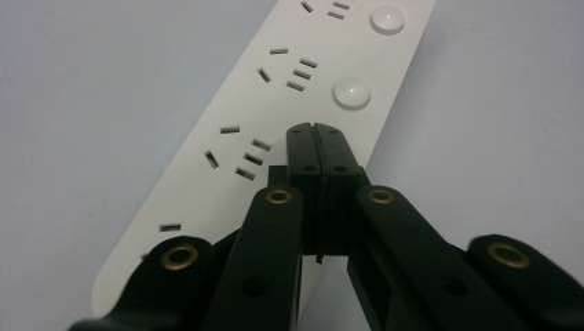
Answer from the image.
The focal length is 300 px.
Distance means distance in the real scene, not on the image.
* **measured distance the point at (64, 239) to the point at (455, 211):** 179 mm
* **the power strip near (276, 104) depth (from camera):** 123 mm
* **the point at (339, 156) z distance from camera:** 89 mm
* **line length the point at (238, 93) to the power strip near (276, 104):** 17 mm
